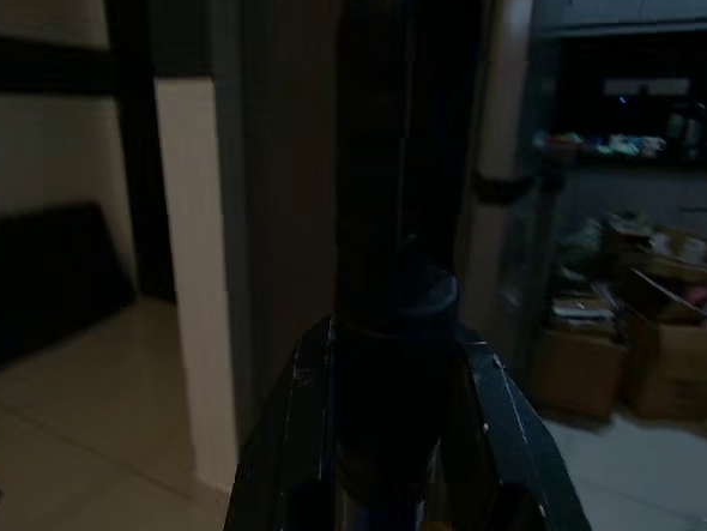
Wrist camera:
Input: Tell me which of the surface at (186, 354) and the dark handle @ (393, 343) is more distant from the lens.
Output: It would be the surface at (186, 354).
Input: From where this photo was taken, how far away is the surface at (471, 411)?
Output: That's 74 mm.
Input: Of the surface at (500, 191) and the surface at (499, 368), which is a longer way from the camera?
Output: The surface at (500, 191) is further away.
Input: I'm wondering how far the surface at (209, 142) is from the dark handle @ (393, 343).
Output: About 889 mm apart.
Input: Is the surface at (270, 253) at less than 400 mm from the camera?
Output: No
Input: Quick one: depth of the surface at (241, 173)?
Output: It's roughly 940 mm from the lens.
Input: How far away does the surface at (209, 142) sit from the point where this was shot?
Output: Roughly 887 mm from the viewpoint.
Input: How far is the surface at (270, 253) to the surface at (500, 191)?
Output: Somewhere around 459 mm.
